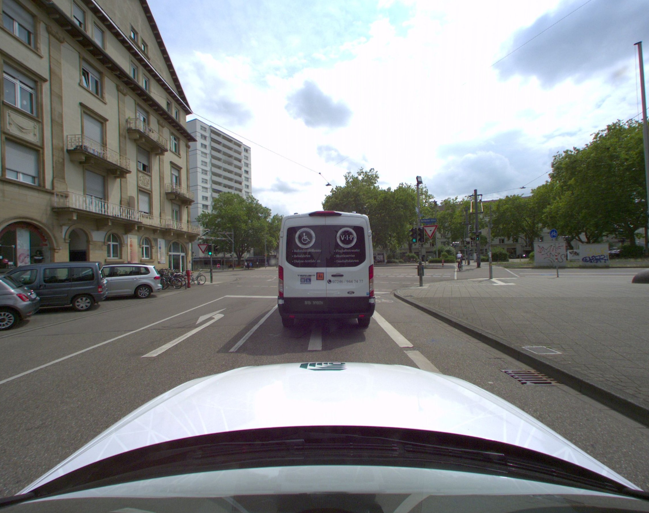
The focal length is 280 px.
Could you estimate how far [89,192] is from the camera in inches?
694

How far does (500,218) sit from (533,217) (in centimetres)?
697

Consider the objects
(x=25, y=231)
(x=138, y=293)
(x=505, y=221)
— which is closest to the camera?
(x=138, y=293)

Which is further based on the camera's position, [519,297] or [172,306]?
[172,306]

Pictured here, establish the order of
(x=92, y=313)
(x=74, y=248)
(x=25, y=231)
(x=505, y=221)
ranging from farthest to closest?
(x=505, y=221)
(x=74, y=248)
(x=25, y=231)
(x=92, y=313)

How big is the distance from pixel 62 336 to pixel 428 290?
12.0m

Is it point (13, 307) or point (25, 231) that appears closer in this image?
point (13, 307)

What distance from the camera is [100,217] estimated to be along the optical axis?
17124 mm

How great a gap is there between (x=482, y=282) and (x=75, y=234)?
80.4 feet

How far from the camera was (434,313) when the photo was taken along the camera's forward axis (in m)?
7.41

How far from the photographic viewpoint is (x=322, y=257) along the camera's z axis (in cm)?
540

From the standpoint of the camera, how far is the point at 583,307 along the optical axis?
6890mm

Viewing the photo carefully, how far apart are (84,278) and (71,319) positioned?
6.03ft

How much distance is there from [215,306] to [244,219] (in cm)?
6826

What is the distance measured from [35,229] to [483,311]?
2049 cm

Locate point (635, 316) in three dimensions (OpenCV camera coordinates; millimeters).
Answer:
(6185, 1187, 5677)

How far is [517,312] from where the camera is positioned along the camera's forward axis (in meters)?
6.69

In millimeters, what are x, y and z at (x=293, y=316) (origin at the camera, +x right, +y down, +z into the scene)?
(-581, 1093, 5107)

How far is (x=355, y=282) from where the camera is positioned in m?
5.42

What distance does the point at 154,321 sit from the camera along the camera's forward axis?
7.73 meters

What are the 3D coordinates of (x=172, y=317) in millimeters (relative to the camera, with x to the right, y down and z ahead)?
(-4530, 1790, 8169)

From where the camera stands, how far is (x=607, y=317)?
18.7ft

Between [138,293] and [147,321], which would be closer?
[147,321]
